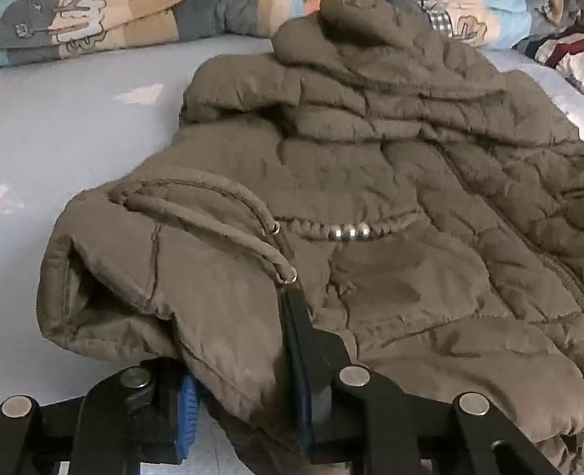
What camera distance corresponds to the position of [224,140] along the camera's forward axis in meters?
0.320

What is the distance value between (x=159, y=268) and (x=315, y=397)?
4.8cm

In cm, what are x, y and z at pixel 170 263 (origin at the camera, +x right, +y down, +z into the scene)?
(-3.1, 0.7, 9.6)

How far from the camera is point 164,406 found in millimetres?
75

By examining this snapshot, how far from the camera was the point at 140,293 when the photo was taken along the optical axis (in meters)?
0.086

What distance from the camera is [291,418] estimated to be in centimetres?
8.5

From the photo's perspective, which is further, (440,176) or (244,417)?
(440,176)

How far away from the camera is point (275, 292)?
0.114m

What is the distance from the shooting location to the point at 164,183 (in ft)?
0.377

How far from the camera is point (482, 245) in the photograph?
0.264 metres

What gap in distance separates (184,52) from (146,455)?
733 mm

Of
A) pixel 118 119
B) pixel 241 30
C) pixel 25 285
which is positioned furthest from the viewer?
pixel 241 30

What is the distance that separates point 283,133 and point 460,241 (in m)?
0.188

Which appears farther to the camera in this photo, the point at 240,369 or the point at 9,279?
the point at 9,279

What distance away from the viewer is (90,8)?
655 millimetres

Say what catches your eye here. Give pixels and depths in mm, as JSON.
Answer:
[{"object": "olive puffer jacket", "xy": [408, 220], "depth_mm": 282}]

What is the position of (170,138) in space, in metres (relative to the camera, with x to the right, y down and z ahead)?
(-0.135, -0.109, 0.414)

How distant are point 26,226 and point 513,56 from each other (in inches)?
40.96
